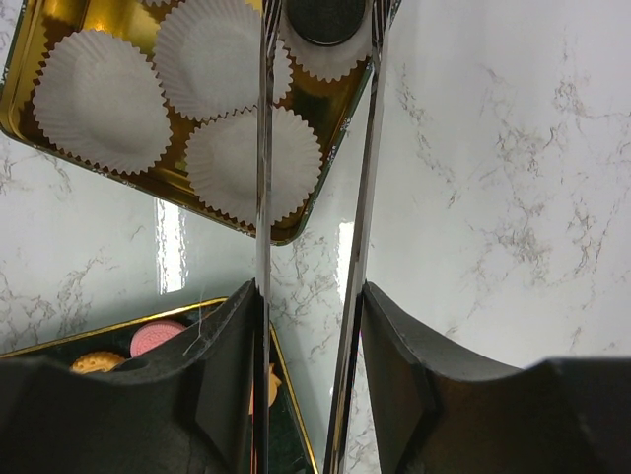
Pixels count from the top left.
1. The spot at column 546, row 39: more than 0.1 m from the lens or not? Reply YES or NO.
YES
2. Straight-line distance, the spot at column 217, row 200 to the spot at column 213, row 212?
0.008 m
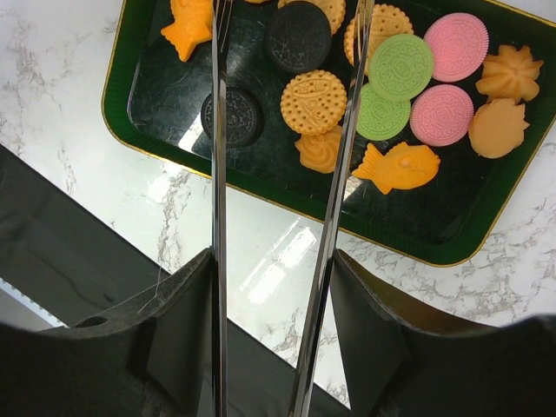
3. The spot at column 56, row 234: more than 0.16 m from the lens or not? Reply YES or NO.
YES
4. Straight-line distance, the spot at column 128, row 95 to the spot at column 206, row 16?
0.090 m
